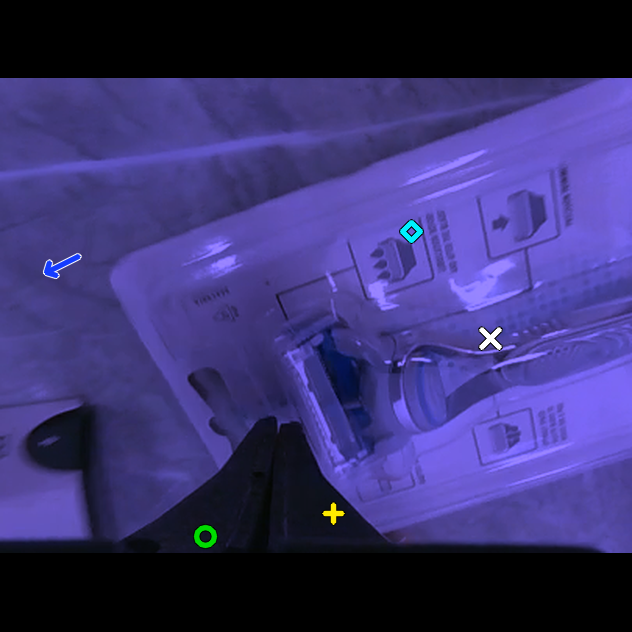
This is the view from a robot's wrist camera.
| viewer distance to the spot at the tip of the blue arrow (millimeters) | 128 |
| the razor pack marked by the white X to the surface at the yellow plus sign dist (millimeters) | 72 |
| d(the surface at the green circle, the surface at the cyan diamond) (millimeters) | 83 |
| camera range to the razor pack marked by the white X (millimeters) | 143 |
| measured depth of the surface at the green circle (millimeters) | 77 |
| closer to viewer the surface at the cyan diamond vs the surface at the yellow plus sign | surface at the yellow plus sign |
